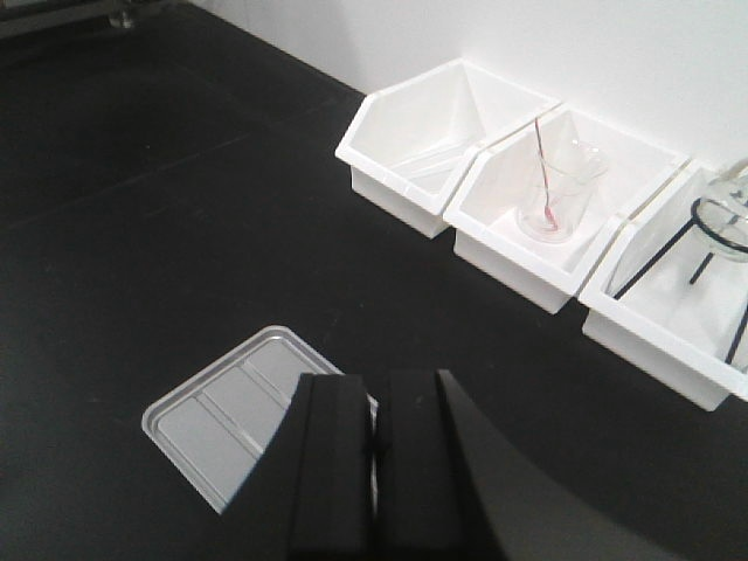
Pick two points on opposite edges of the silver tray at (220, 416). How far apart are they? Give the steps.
True span ≈ 14.5 cm
Edges: (178, 468), (292, 332)
Span in pixels = √((292 - 178)² + (468 - 332)²) = 177 px
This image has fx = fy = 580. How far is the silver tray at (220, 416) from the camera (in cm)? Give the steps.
Distance from the camera = focal length × true span / span in pixels = 580 × 14.5 / 177 = 47.5 cm
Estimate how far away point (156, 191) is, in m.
0.682
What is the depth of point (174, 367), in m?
0.497
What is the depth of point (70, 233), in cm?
61.3
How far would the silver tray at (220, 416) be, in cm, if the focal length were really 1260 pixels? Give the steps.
Distance from the camera = focal length × true span / span in pixels = 1260 × 14.5 / 177 = 103.2 cm
